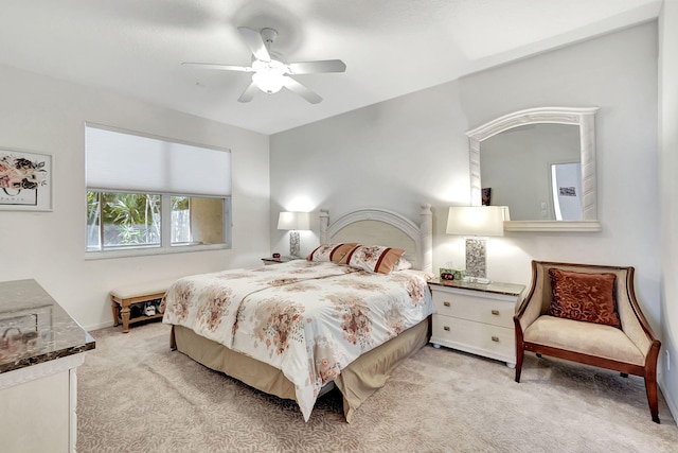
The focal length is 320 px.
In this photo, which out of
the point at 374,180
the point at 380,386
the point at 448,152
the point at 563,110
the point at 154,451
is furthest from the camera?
the point at 374,180

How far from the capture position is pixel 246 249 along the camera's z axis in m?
5.27

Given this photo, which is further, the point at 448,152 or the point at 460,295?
the point at 448,152

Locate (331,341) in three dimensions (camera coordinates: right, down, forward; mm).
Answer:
(-50, 723, 1997)

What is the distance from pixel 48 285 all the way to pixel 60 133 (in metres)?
1.66

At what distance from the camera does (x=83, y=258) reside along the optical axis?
3625 millimetres

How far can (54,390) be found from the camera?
91 centimetres

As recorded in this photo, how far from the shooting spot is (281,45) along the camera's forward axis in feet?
9.16

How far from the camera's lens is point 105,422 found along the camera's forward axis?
6.57 ft

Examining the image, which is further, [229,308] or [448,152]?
[448,152]

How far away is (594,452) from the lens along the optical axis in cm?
172

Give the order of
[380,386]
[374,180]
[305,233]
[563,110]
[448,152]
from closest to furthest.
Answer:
[380,386] → [563,110] → [448,152] → [374,180] → [305,233]

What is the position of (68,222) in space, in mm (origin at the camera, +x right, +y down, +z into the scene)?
(-3015, -47, 3518)

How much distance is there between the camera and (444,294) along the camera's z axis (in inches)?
121

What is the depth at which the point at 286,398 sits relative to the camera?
6.90 ft

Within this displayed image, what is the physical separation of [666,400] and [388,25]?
3359 mm

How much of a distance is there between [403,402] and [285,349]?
0.94 metres

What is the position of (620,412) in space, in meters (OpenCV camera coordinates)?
(1.84, 1.21, 2.06)

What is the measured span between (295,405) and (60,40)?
356 cm

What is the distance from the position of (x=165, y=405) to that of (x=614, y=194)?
3825 millimetres

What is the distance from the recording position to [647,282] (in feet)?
8.14

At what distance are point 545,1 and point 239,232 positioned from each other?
4.59m

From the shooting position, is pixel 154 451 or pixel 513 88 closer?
pixel 154 451
